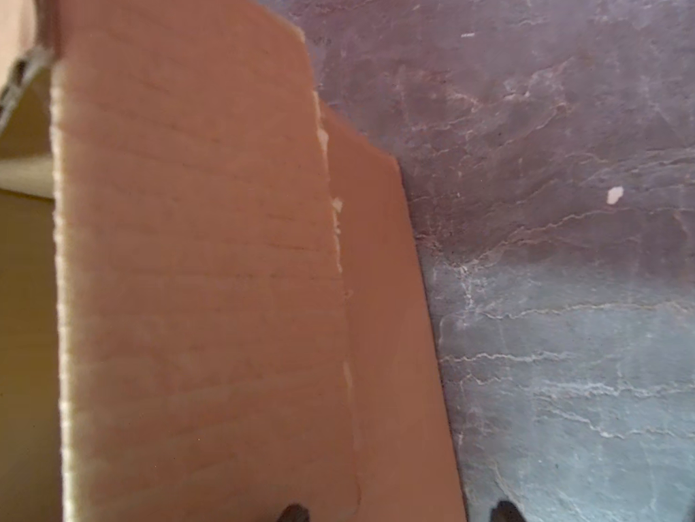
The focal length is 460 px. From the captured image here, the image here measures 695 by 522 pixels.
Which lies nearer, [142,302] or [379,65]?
[142,302]

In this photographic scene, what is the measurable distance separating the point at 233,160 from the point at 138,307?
35mm

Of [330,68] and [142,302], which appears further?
[330,68]

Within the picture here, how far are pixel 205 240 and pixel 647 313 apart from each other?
0.169m

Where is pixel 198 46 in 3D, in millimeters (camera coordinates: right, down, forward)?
(-29, -40, 96)

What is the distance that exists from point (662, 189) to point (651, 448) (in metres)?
0.096

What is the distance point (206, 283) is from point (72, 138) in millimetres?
30

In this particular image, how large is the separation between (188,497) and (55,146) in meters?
0.055

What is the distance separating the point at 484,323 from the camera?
0.202m

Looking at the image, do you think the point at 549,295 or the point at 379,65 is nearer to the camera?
the point at 549,295

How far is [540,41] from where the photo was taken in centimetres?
20.0

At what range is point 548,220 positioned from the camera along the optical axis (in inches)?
7.57

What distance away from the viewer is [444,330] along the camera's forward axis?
0.211 metres

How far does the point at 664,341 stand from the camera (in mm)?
168

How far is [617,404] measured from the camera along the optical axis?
175mm

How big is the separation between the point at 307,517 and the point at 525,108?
0.586 feet

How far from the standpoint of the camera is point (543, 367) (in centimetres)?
18.9

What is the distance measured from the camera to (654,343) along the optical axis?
17.0 cm

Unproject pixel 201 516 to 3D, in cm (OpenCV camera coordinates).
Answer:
(-2.4, 4.0, 7.9)

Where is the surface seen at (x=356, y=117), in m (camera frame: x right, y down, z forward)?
(0.006, -0.070, 0.242)

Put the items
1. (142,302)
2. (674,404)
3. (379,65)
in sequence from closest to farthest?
(142,302) < (674,404) < (379,65)

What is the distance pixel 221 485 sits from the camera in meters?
0.083

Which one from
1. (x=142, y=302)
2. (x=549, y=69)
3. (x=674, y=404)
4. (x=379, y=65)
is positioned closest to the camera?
(x=142, y=302)
